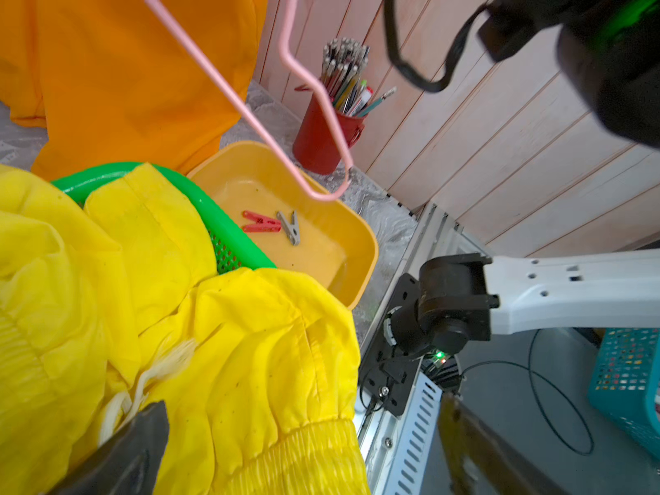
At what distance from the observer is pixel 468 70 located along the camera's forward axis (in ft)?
1.569

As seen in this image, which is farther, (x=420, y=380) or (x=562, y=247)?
(x=562, y=247)

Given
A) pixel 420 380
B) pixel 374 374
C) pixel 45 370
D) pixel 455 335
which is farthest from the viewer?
pixel 420 380

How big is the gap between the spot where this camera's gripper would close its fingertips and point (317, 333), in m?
0.126

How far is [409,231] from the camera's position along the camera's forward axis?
1.778 ft

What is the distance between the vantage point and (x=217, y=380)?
21.8cm

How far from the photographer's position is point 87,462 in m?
0.061

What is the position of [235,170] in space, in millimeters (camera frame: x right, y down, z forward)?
(-139, -104, 391)

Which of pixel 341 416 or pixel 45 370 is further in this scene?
pixel 341 416

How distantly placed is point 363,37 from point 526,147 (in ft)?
1.084

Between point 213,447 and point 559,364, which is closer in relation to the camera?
point 213,447

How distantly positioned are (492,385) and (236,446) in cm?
40.6

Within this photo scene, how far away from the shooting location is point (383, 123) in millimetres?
576

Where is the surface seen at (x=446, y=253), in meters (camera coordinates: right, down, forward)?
(0.216, 0.011, 0.552)

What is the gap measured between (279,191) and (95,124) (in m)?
0.241

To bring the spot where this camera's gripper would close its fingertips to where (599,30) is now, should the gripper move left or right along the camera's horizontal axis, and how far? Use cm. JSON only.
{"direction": "right", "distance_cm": 12.7}

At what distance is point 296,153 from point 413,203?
293 millimetres

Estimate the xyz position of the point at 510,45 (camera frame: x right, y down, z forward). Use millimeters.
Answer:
(90, -96, 153)

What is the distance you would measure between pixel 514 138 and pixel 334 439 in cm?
53.2

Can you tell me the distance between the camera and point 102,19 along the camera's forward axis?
29.6 centimetres

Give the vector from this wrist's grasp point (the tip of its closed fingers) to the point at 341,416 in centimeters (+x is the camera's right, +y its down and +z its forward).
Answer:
(1.7, 5.5, 9.5)

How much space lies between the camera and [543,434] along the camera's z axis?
1.428ft

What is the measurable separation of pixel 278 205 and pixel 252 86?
0.285 m

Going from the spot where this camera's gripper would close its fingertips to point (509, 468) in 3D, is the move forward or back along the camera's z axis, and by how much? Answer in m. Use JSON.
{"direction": "back", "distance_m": 0.027}

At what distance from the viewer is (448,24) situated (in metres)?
0.457

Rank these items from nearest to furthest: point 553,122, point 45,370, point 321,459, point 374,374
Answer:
point 45,370 < point 321,459 < point 374,374 < point 553,122

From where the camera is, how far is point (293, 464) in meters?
0.159
